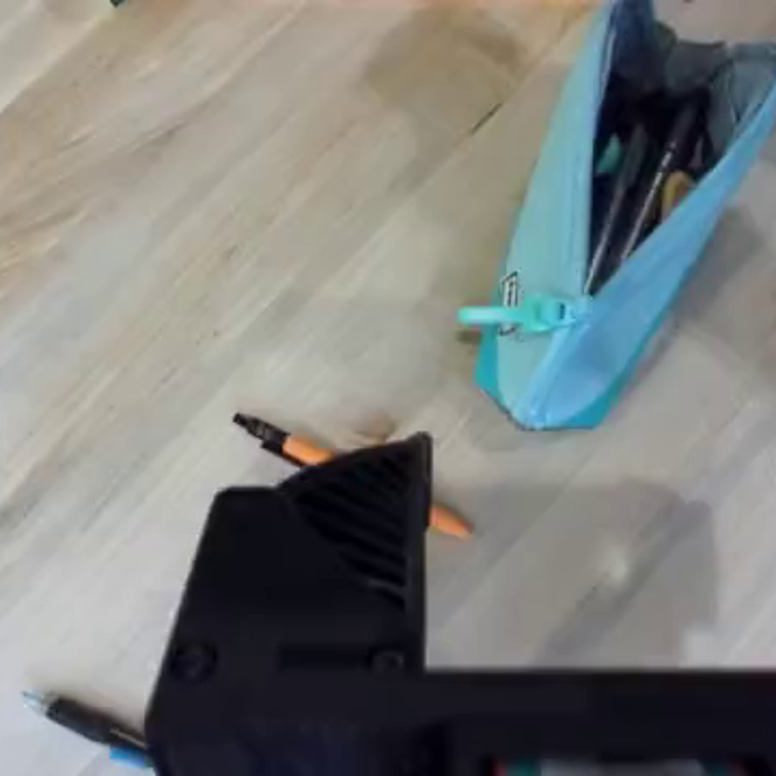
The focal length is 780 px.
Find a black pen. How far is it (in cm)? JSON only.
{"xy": [65, 712], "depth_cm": 40.9}
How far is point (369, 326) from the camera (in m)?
0.452
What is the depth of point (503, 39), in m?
0.487
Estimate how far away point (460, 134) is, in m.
0.475
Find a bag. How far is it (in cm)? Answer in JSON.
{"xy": [563, 337], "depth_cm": 36.1}
